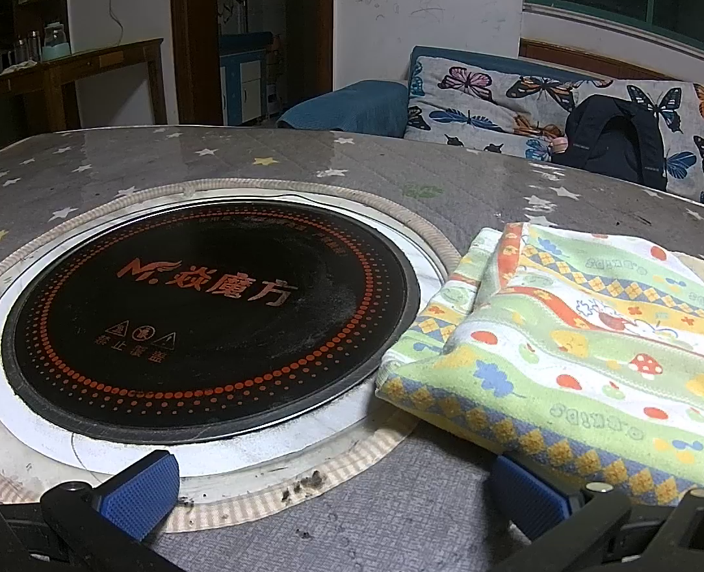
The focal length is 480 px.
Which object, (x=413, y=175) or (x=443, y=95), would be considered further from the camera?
(x=443, y=95)

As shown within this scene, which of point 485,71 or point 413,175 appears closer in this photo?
point 413,175

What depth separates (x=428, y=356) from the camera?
0.150 meters

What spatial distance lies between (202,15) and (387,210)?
2197mm

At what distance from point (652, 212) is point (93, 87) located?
2.530 m

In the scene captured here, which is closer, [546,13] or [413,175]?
[413,175]

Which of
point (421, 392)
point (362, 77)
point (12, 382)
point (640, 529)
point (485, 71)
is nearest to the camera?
point (640, 529)

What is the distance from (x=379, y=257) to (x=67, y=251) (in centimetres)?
18.5

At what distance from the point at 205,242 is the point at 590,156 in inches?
45.32

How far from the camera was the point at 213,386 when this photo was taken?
0.159 metres

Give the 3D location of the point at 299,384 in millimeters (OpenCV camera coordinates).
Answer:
(-18, 34, 161)

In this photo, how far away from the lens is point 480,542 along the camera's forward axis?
0.112 metres

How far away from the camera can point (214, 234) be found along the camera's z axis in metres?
0.264

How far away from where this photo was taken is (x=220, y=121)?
2.306 m

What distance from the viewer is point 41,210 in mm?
310

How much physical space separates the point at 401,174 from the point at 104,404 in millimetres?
269

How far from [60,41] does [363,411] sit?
265.0 centimetres

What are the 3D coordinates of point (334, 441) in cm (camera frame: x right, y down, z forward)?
(-0.5, 4.8, 14.2)

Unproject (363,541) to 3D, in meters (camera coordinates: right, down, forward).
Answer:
(0.003, 0.066, 0.113)

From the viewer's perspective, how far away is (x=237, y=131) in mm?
476

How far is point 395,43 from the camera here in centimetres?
165.0

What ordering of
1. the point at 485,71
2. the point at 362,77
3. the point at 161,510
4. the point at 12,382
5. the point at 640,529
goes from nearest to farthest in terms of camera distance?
1. the point at 640,529
2. the point at 161,510
3. the point at 12,382
4. the point at 485,71
5. the point at 362,77

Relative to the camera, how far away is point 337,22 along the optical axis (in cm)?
167.2
